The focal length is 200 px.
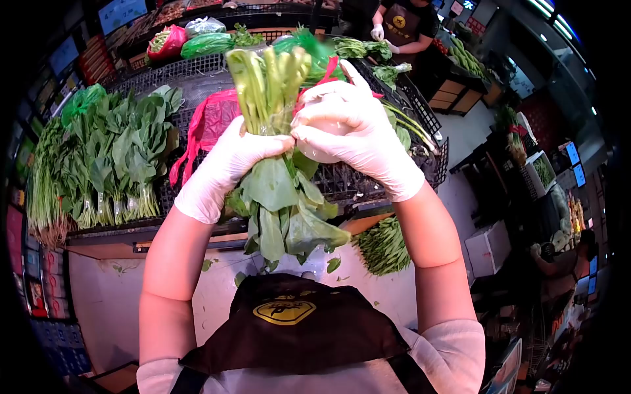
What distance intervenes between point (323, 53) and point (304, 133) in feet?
1.900

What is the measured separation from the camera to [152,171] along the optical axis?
0.431 metres

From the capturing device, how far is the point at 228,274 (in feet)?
3.744

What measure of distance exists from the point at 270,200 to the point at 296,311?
0.503 feet

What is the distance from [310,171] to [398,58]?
1470mm

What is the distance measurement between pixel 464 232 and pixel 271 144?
7.214 ft

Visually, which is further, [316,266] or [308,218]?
[316,266]

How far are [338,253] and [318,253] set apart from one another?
0.143 m

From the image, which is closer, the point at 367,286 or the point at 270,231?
the point at 270,231

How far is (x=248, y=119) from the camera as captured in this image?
192 mm

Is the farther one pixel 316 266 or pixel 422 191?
pixel 316 266

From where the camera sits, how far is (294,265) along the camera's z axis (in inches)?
49.85

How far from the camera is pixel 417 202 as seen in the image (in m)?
0.213

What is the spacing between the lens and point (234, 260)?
1.199 m

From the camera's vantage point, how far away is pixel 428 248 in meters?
0.235

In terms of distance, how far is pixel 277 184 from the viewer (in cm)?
21.9

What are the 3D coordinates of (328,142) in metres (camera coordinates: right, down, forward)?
(0.015, -0.051, 0.185)

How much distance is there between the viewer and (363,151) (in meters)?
0.182

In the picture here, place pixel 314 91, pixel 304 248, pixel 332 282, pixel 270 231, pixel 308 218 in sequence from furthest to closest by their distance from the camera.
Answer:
pixel 332 282 → pixel 304 248 → pixel 308 218 → pixel 270 231 → pixel 314 91

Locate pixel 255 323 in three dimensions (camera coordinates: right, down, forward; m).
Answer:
(-0.071, 0.156, 0.208)

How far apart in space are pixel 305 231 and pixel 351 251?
1.182m

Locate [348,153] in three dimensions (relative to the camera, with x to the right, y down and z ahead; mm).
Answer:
(34, -41, 185)

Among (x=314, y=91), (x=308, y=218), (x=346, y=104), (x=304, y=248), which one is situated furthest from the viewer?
(x=304, y=248)
